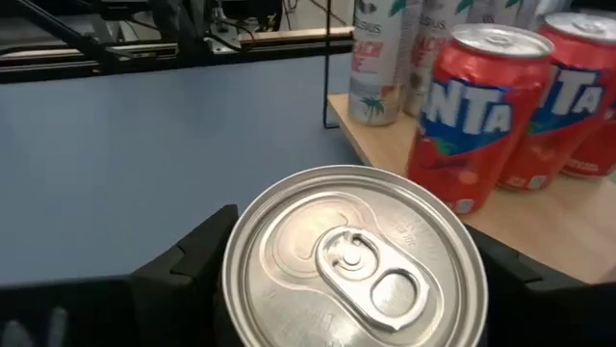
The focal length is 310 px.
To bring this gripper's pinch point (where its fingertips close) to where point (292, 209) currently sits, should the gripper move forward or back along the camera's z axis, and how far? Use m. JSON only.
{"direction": "back", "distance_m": 0.021}

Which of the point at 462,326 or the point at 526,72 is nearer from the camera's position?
the point at 462,326

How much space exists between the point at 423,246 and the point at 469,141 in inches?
5.35

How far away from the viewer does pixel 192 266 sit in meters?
0.07

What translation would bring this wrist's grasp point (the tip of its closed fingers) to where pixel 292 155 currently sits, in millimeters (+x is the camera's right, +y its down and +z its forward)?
(-34, -42, 265)

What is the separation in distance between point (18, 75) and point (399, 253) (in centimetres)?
68.0

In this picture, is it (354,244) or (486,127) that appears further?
(486,127)

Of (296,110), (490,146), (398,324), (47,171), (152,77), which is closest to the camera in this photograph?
(398,324)

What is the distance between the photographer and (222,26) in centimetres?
60.9

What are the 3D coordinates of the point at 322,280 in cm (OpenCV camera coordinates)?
(0.3, 2.5, 7.5)

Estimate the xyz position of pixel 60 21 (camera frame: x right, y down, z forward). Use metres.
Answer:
(-0.389, -0.237, 0.477)

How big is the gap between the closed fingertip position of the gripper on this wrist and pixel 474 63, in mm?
130

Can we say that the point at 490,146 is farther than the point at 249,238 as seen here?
Yes

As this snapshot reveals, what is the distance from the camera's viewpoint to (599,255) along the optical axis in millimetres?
214

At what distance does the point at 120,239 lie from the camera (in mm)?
272

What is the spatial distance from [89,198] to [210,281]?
315 mm

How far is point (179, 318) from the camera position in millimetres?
55

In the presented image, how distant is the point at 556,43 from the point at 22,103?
63.4 centimetres

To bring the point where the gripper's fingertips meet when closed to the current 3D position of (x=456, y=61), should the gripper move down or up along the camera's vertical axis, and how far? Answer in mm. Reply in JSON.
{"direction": "up", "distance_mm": 84}

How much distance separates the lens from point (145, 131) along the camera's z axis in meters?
0.40

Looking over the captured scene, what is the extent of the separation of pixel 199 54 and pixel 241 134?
10.17 inches

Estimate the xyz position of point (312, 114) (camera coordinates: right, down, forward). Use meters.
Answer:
(0.001, -0.088, 0.451)

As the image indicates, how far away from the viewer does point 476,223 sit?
0.769 ft

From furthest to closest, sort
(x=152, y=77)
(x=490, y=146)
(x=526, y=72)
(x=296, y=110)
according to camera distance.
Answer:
(x=152, y=77) > (x=296, y=110) > (x=490, y=146) > (x=526, y=72)

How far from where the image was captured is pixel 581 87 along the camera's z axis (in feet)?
0.64

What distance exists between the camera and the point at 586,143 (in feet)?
0.83

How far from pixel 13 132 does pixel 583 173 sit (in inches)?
24.87
